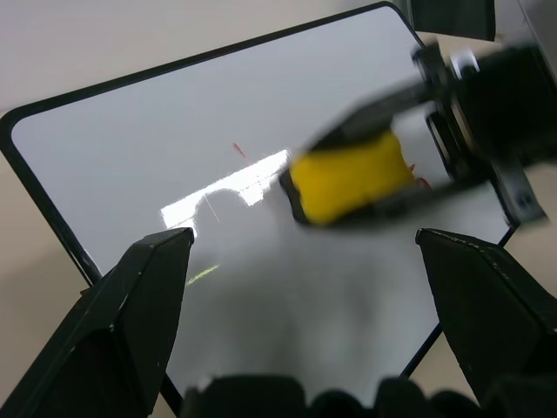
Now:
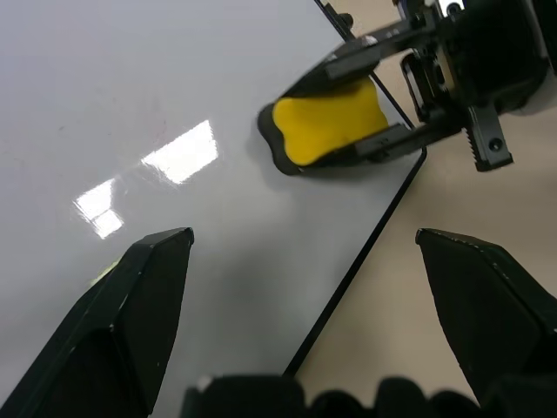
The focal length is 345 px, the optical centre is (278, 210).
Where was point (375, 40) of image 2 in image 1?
moved
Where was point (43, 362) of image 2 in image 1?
on the gripper
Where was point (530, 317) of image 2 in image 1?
on the gripper
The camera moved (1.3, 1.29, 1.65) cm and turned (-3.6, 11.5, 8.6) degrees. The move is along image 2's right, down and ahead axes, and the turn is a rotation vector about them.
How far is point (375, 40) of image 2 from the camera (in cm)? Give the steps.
In image 1: it moved, so can't triangulate
Estimated depth ≈ 15.3 cm
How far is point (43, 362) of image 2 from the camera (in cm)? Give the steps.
In image 1: it moves with the camera, so can't triangulate
Estimated depth ≈ 5.5 cm
